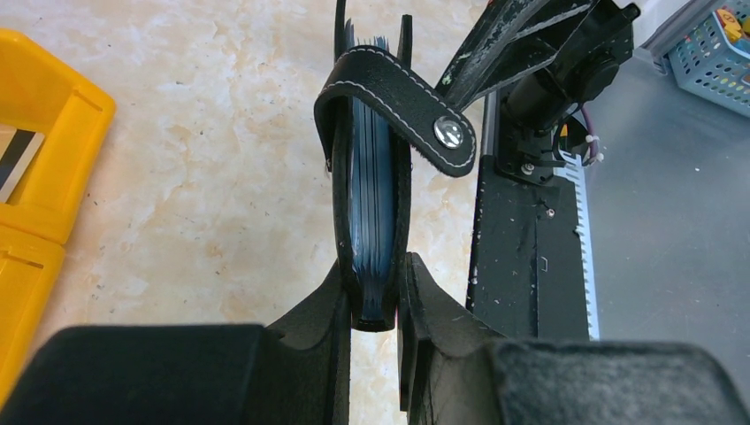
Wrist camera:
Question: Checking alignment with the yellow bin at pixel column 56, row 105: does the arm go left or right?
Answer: Hmm, left.

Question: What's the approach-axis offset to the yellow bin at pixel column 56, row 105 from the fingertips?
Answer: 15.1 cm in the pointing direction.

